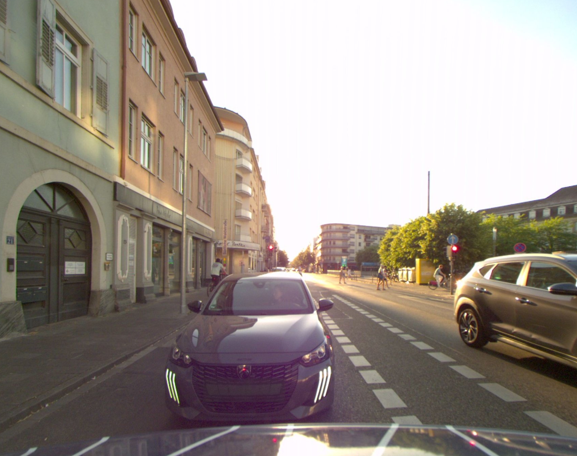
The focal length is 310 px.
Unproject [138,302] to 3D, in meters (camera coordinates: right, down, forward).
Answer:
(-5.21, 2.61, 10.53)

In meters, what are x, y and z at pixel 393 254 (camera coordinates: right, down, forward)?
(13.50, 3.46, 39.22)

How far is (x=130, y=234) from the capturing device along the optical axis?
10.6 metres

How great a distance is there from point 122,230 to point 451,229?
90.3ft

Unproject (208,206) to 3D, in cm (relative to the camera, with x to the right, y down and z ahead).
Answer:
(-506, -128, 2010)

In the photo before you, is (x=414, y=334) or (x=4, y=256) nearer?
(x=4, y=256)

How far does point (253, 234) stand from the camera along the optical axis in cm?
4664

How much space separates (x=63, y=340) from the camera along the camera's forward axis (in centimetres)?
612

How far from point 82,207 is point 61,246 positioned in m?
1.13

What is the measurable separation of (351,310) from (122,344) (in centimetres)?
774

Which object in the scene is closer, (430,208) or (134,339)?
(134,339)

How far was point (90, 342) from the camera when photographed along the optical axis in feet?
19.6

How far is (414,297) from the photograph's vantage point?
16338 mm

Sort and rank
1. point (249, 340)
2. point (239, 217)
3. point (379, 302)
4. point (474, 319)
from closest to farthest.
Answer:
point (249, 340) → point (474, 319) → point (379, 302) → point (239, 217)

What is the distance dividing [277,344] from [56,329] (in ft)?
21.8

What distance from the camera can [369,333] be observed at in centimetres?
721

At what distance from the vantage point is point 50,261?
7.06 meters

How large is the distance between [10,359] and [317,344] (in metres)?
5.18

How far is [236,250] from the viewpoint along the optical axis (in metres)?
39.8

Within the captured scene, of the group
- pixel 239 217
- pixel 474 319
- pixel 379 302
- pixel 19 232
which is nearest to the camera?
pixel 474 319

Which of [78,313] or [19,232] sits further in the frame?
[78,313]

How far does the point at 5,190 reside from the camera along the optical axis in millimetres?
5844

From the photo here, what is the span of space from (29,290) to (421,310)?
11322 mm
